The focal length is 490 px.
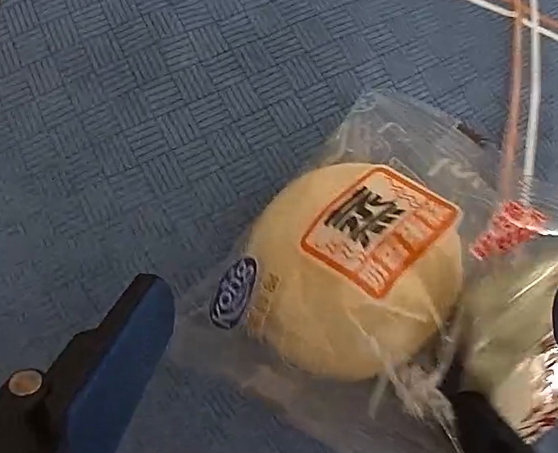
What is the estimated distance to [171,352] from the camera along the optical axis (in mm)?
135

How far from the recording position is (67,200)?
0.134m

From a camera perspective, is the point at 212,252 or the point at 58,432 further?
the point at 212,252

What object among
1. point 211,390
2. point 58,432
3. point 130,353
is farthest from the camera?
point 211,390

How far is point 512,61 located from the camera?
0.551 feet

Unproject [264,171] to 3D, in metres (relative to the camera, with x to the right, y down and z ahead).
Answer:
(-0.004, -0.016, 0.146)

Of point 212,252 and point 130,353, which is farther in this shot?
point 212,252

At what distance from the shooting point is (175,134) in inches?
5.62

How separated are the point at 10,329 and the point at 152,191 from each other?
0.061 metres

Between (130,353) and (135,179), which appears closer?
(130,353)

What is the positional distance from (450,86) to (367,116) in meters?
0.036

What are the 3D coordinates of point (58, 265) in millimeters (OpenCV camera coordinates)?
(-63, 13, 132)

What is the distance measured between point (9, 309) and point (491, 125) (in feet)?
0.557

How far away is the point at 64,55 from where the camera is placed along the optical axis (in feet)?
0.456

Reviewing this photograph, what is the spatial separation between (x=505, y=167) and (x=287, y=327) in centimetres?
9.9

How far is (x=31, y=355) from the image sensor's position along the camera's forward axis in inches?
4.99

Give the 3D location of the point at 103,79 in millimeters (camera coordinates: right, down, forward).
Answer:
(-55, -43, 140)

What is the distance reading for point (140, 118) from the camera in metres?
0.141

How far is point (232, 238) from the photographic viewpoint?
142mm

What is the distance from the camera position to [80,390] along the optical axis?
0.077 metres

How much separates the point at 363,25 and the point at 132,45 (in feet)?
0.258

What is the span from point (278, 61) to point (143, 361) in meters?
0.099

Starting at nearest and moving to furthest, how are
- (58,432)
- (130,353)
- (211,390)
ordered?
(58,432) → (130,353) → (211,390)
